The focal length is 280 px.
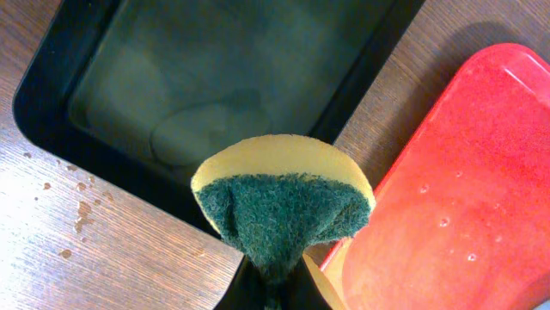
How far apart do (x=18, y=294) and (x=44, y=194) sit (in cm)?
9.1

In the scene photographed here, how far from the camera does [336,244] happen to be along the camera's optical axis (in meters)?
0.253

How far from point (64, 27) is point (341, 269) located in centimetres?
28.3

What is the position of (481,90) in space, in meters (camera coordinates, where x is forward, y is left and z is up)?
(0.246, -0.183, 0.058)

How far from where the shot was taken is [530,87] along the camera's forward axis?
0.248 m

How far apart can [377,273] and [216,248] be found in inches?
6.09

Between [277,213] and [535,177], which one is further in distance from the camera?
[535,177]

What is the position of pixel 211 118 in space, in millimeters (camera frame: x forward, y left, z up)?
(224, 52, 30)

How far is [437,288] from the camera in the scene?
27.7 centimetres

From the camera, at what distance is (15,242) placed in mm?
225

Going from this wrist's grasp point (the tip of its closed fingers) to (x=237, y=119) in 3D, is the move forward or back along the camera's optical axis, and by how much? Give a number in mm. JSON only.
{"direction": "forward", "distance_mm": 132}

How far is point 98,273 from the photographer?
237 millimetres

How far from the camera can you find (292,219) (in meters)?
0.071

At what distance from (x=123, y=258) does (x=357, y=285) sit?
0.213 m

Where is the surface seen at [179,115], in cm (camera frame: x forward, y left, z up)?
(22.1, 7.7, 3.2)

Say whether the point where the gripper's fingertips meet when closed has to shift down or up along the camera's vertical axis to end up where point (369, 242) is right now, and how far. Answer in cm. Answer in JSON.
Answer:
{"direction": "down", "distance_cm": 4.7}

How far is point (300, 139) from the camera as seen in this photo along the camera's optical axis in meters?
0.080

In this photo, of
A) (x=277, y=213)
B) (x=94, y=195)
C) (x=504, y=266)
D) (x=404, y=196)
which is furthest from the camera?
(x=504, y=266)

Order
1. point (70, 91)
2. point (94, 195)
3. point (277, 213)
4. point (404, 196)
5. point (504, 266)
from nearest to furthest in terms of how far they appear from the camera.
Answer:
point (277, 213) → point (70, 91) → point (94, 195) → point (404, 196) → point (504, 266)

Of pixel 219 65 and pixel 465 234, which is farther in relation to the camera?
pixel 465 234

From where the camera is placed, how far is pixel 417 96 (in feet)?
0.794

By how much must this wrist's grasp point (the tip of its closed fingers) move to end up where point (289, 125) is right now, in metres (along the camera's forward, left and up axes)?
(0.137, -0.012, 0.059)

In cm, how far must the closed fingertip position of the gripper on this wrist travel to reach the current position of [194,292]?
19.4

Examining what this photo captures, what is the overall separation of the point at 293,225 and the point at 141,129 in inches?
7.43

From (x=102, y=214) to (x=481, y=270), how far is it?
36.2 cm

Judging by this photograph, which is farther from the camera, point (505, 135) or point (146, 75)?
point (505, 135)

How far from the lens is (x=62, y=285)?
23.6cm
